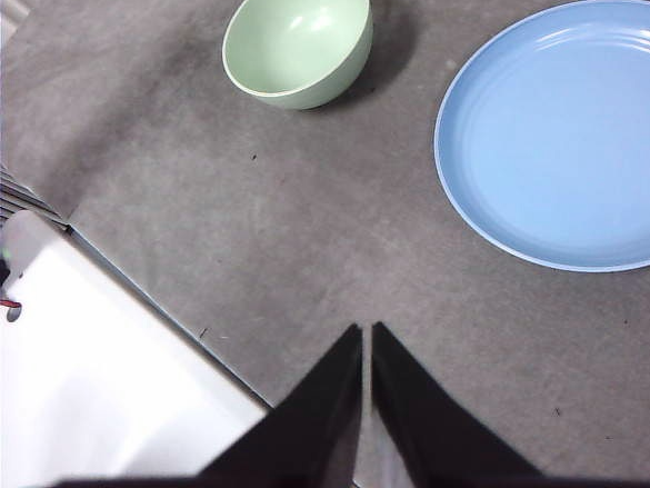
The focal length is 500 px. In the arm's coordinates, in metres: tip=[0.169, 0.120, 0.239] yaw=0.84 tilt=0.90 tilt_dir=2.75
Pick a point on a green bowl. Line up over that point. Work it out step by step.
Green bowl: pixel (300, 35)
Where the gripper would land: (504, 418)
Error right in the image: about -0.142 m
Error up in the image: about 0.337 m
Image right, in the arm's axes = (cos(yaw), sin(yaw)) = (cos(0.84), sin(0.84)) = (0.667, 0.745)
Image up, in the arm's axes = (-sin(yaw), cos(yaw)) = (-0.745, 0.667)
Move = error right * image right + error up * image up = -0.142 * (0.667, 0.745) + 0.337 * (-0.745, 0.667) = (-0.346, 0.119) m
Goal = tip + move = (0.169, 0.120) + (-0.346, 0.119) = (-0.177, 0.239) m
Distance to move = sqrt((-0.346)^2 + 0.119^2) = 0.366 m
Lined up to begin with (within 0.02 m)? 0.366 >= 0.02, so no
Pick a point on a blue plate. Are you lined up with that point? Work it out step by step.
Blue plate: pixel (573, 129)
Where the gripper would land: (504, 418)
Error right in the image: about 0.072 m
Error up in the image: about 0.188 m
Image right, in the arm's axes = (cos(yaw), sin(yaw)) = (cos(0.84), sin(0.84)) = (0.667, 0.745)
Image up, in the arm's axes = (-sin(yaw), cos(yaw)) = (-0.745, 0.667)
Move = error right * image right + error up * image up = 0.072 * (0.667, 0.745) + 0.188 * (-0.745, 0.667) = (-0.092, 0.179) m
Goal = tip + move = (0.169, 0.120) + (-0.092, 0.179) = (0.077, 0.299) m
Distance to move = sqrt((-0.092)^2 + 0.179^2) = 0.201 m
Lined up (within 0.02 m)? 0.201 >= 0.02, so no
